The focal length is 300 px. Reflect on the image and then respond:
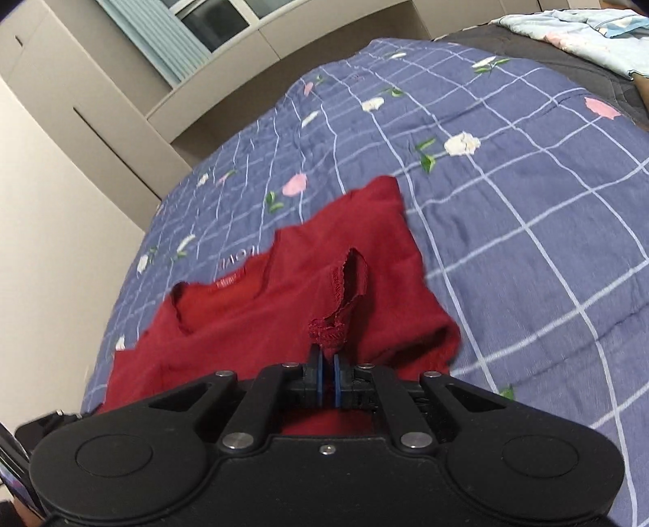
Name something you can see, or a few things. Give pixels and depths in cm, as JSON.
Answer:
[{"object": "blue grid-patterned floral bedspread", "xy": [508, 203], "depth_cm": 19.5}]

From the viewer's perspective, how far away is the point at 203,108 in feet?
4.064

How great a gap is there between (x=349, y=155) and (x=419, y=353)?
274 millimetres

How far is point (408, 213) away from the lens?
0.245m

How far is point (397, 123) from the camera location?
1.175 feet

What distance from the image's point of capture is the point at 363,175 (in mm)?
315

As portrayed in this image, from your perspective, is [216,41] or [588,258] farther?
[216,41]

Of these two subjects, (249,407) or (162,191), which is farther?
(162,191)

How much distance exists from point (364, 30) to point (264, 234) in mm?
1660

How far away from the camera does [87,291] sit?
1151 mm

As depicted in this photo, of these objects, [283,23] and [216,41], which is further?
[216,41]

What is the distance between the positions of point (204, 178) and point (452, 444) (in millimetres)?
840

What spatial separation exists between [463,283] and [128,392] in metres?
0.339

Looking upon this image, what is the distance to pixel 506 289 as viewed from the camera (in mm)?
161

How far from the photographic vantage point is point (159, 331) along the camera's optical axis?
13.98 inches

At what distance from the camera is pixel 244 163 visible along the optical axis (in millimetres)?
644

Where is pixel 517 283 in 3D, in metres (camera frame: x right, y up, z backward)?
(0.117, -0.011, -0.158)

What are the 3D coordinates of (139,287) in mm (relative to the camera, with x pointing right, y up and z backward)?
(-382, -45, -546)
